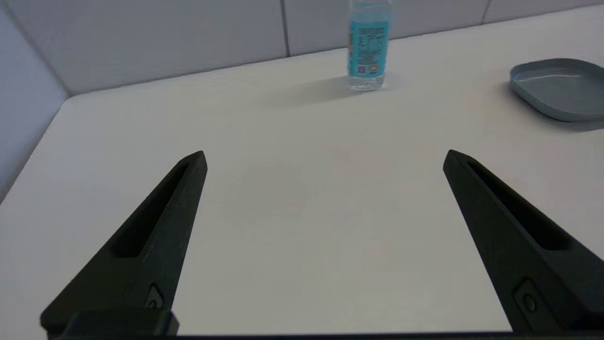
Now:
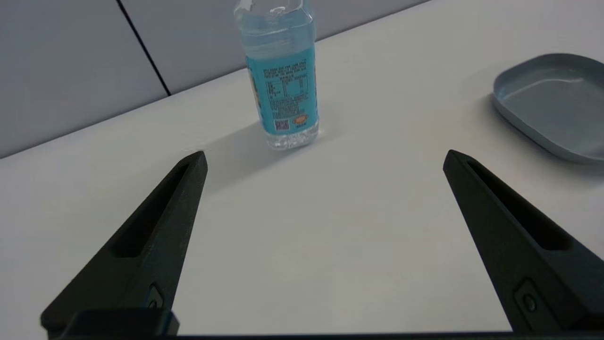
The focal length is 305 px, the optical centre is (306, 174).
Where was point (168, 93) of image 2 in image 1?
[287, 55]
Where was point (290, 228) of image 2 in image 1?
[354, 126]
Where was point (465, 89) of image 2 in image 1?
[494, 76]
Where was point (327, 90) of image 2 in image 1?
[394, 66]
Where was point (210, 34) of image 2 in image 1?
[325, 20]
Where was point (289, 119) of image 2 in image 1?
[367, 66]
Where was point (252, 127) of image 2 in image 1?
[340, 77]
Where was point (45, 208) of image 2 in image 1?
[212, 97]
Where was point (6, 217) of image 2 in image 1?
[192, 99]
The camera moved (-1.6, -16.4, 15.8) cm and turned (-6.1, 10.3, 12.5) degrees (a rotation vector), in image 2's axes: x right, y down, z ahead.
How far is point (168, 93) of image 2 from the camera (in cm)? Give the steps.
In image 1: (287, 55)
Lens distortion: small
Without the rotation = (287, 55) rotated by (6.1, -10.3, -12.5) degrees = (197, 25)
Shift in y = 25 − 93 = -68 px
Pixels from centre = 25 − 174 = -149 px
Depth = (focal length × move down − pixels from centre × move ahead) / shift = (305 × (-16.4) − (-149) × 15.8) / (-68) = (-5002 − (-2354.2)) / (-68) = -2647.8 / (-68) = 38.9 cm
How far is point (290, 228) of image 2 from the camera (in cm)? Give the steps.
In image 1: (354, 126)
Lens distortion: small
Without the rotation = (354, 126) rotated by (6.1, -10.3, -12.5) degrees = (284, 89)
Shift in y = 89 − 228 = -139 px
Pixels from centre = 89 − 174 = -85 px
Depth = (focal length × move down − pixels from centre × move ahead) / shift = (305 × (-16.4) − (-85) × 15.8) / (-139) = (-5002 − (-1343)) / (-139) = -3659 / (-139) = 26.3 cm
